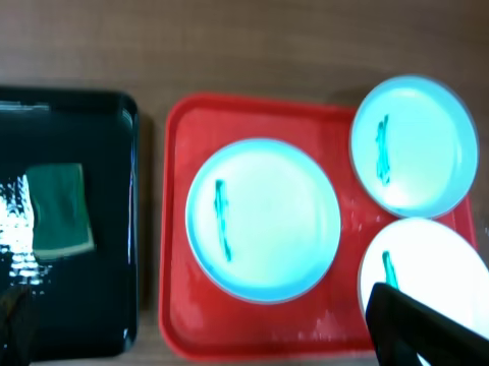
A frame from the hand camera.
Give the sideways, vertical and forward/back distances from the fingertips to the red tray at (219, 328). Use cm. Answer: For the tool tip to get to the red tray at (219, 328), move it 1.8 cm to the right, 22.8 cm down and 18.3 cm forward.
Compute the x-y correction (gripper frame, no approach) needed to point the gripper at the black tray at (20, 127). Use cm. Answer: Aligning the claw with the black tray at (20, 127) in the gripper's frame takes 20.2 cm to the left and 3.2 cm down.
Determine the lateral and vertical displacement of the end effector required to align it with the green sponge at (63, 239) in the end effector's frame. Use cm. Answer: To line the gripper up with the green sponge at (63, 239) in its own frame, it should move 13.7 cm to the left and 12.0 cm down.
